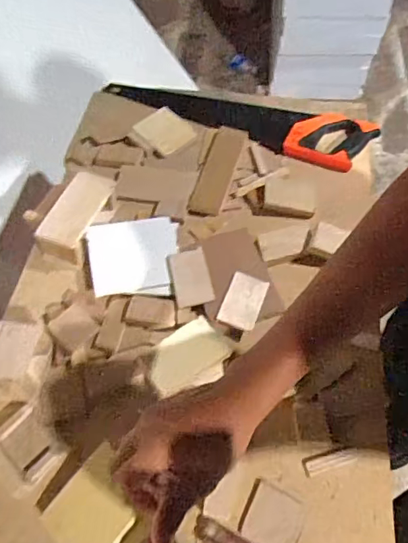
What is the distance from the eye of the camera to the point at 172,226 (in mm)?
780

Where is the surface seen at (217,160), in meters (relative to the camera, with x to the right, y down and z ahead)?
(0.023, -0.196, 0.860)

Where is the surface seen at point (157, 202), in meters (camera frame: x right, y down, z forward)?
(-0.075, -0.116, 0.812)

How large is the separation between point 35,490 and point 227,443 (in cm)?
29.3

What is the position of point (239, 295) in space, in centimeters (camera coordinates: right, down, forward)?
(5.0, 3.0, 69.6)

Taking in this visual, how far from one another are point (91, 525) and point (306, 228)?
1.580ft

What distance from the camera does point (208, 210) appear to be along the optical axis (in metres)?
0.81

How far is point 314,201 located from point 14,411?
20.56 inches

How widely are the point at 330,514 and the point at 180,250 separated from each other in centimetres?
38.9

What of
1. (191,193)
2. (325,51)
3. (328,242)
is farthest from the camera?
(325,51)

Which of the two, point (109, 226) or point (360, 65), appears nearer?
point (109, 226)

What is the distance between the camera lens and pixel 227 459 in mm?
420

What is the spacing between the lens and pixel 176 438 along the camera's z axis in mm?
404

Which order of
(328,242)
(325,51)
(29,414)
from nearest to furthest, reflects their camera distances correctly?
(29,414) → (328,242) → (325,51)

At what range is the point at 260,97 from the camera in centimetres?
189.3

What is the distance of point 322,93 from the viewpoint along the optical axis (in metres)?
1.91

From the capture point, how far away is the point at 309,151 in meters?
0.84

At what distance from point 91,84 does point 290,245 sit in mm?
986

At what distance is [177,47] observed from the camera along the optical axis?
2.10 meters

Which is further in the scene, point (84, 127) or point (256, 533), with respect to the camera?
point (84, 127)

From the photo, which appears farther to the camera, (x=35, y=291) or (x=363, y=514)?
(x=35, y=291)

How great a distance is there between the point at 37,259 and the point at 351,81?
5.045 ft

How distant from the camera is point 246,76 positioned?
219.7 centimetres
